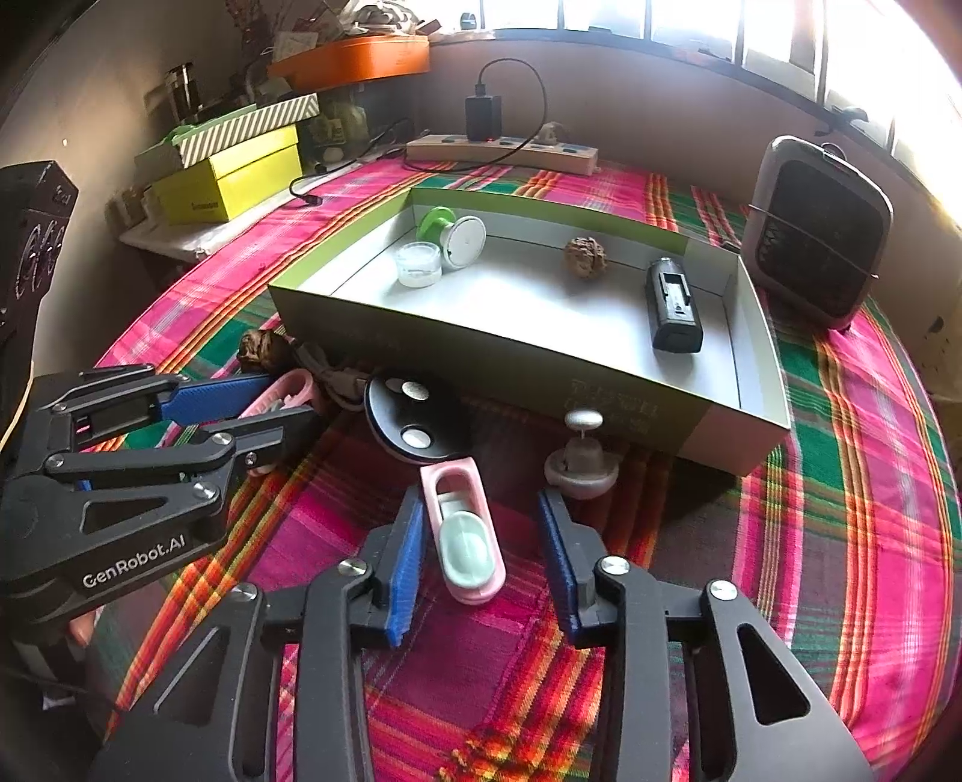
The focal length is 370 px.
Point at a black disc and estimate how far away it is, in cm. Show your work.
Pixel: (414, 421)
Edge pixels: (415, 465), (421, 383)
Size in pixels = sqrt((421 - 415)^2 + (465 - 383)^2) = 82 px
Real size ≈ 3.0 cm
Distance = focal length * real size / size in pixels = 370 * 3.0 / 82 = 13.5 cm
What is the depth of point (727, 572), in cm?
10.5
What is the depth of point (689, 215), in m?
0.31
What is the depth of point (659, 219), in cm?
28.8
